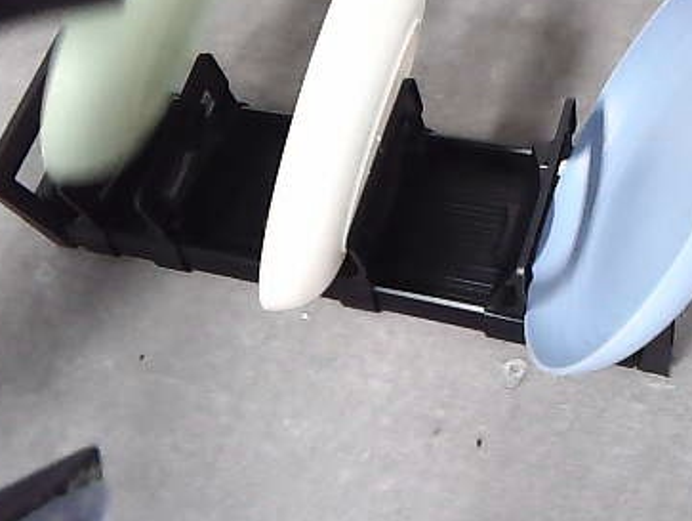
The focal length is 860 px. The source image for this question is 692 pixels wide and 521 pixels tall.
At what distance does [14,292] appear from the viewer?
0.589 meters

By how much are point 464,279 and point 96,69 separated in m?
0.219

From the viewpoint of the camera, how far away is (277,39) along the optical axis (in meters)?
0.624

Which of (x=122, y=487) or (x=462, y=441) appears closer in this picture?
(x=462, y=441)

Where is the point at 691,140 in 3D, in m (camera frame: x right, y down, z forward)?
(0.157, -0.055, 0.385)

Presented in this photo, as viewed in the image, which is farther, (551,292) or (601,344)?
(551,292)

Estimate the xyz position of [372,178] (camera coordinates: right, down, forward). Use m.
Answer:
(0.014, -0.043, 0.458)

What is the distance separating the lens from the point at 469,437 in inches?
17.84

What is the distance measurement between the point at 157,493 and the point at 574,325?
0.253m

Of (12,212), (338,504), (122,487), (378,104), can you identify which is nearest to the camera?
(378,104)

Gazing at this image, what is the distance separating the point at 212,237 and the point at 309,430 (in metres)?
0.143

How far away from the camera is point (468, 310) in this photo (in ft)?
1.522

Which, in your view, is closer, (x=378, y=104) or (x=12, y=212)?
(x=378, y=104)

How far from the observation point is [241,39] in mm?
634

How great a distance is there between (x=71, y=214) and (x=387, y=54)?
0.945 ft

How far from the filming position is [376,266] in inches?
19.36

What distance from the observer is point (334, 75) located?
13.30 inches

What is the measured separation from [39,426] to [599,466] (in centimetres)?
33.3

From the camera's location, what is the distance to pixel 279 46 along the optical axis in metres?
0.620

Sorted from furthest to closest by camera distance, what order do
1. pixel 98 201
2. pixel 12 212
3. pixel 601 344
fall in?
1. pixel 12 212
2. pixel 98 201
3. pixel 601 344

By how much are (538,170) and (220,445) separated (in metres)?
0.240

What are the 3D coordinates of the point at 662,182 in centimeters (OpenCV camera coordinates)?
(15.1, -3.7, 40.3)

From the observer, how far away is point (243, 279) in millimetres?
537
